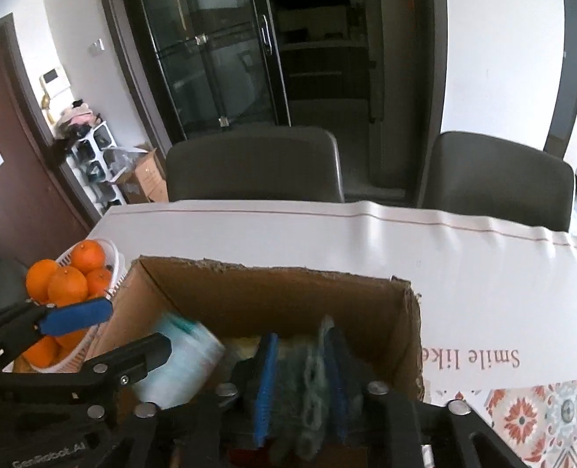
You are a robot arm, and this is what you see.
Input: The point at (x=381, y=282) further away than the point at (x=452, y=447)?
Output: Yes.
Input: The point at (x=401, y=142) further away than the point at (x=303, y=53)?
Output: No.
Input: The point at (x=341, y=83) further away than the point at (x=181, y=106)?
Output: Yes.
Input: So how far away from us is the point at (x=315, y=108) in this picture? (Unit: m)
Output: Estimated at 2.71 m.
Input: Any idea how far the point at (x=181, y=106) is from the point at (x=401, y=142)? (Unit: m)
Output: Approximately 1.26 m.
